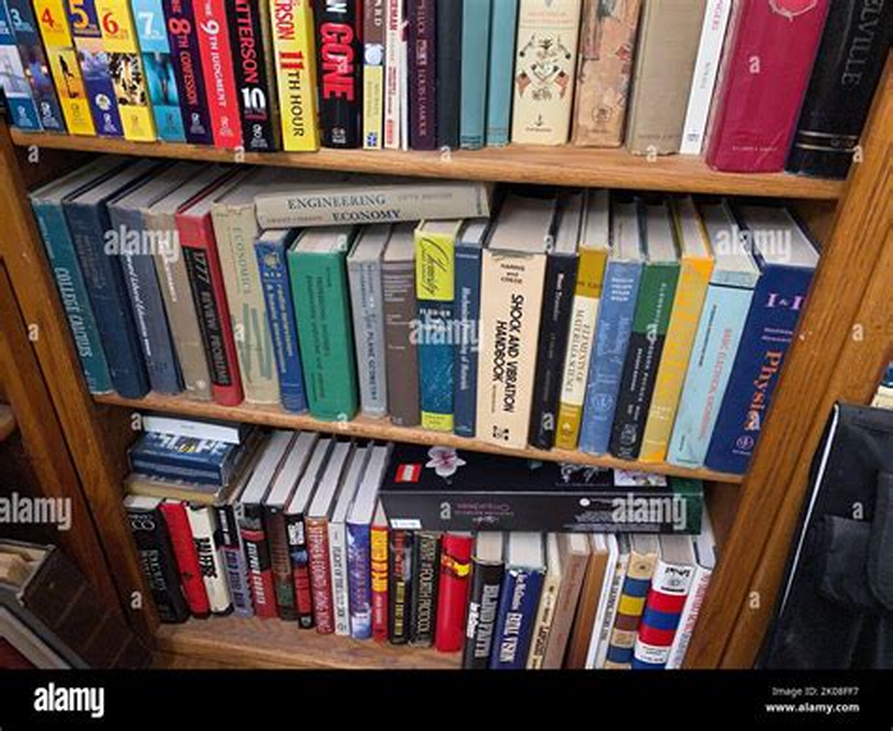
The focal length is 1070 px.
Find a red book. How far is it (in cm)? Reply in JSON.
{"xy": [210, 300], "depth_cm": 121.1}
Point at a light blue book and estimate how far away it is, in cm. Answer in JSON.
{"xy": [714, 338], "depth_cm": 111.7}
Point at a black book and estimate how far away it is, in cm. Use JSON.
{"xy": [556, 321], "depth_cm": 114.1}
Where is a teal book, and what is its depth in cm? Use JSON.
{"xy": [324, 321], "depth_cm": 119.5}
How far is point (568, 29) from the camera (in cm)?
101.4
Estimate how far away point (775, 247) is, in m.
1.093
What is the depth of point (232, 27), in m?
1.032
